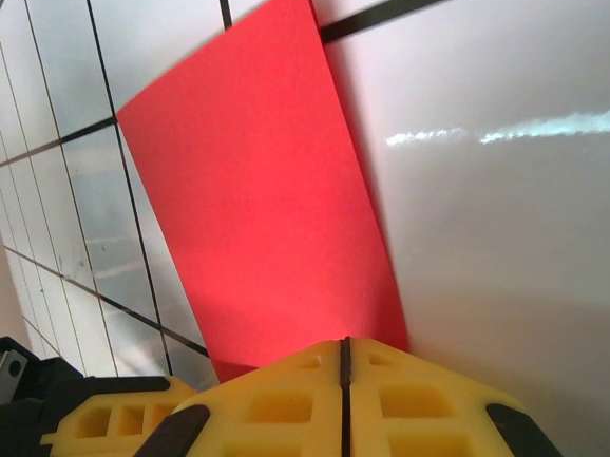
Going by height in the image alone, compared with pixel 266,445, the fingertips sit higher.
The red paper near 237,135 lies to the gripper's left.
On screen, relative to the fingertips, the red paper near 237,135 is higher.
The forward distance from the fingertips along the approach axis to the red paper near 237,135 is 0.043 meters.
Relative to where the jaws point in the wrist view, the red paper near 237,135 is 0.039 meters up.
